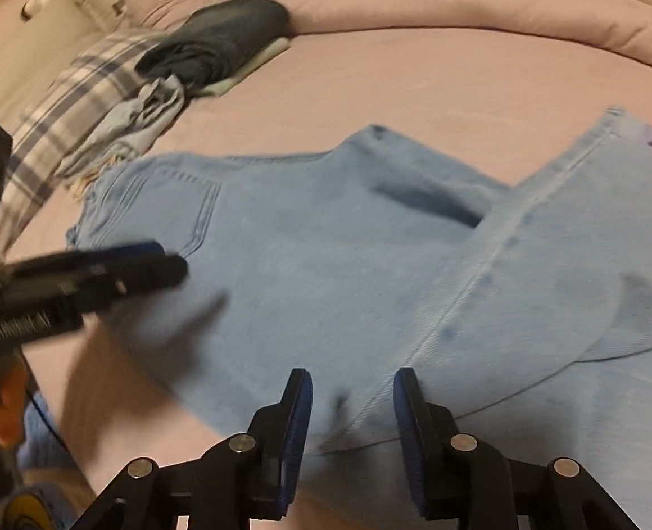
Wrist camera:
1. I'm trying to figure out if point [247, 491] or point [393, 177] is closer to the camera. Which?
(a) point [247, 491]
(b) point [393, 177]
(a)
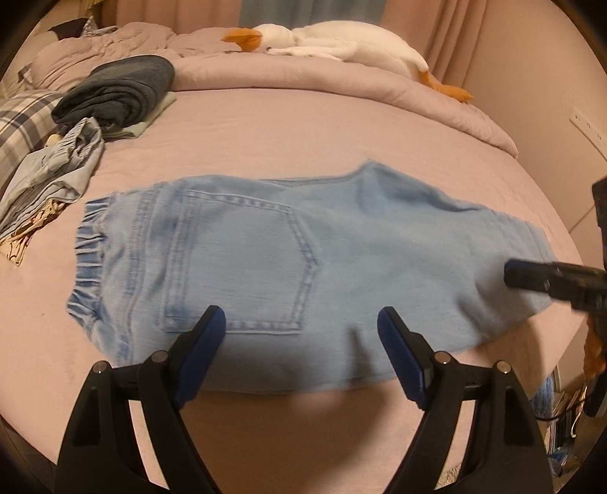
2. I'm trying to figure out if point [151, 264] or point [408, 346] is closer to the camera. Which?
(a) point [408, 346]
(b) point [151, 264]
(a)
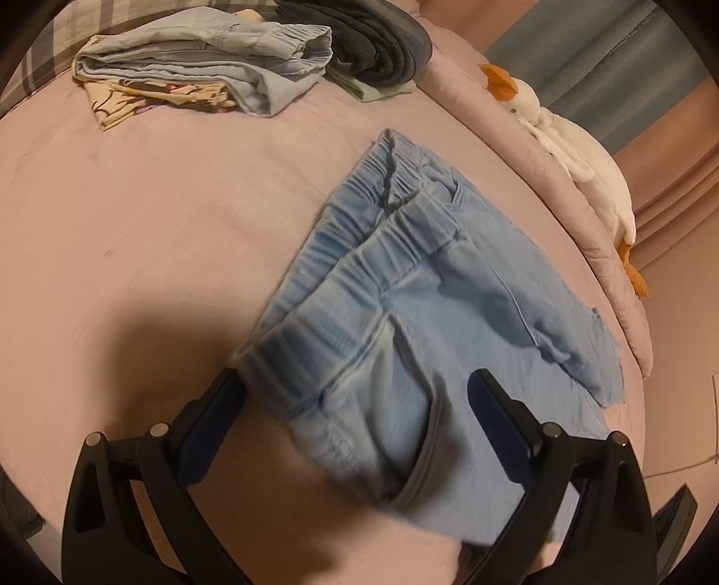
3. I'm trying to figure out if point [338, 404] or point [383, 165] is closer to the camera. Which?
(a) point [338, 404]
(b) point [383, 165]
(a)
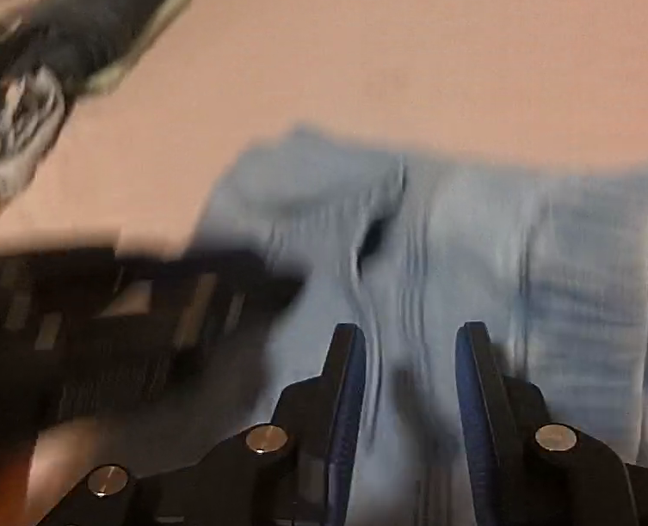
4. I'm trying to figure out if point [495, 514] or point [155, 205] is closer to the camera. Which?
(a) point [495, 514]
(b) point [155, 205]
(a)
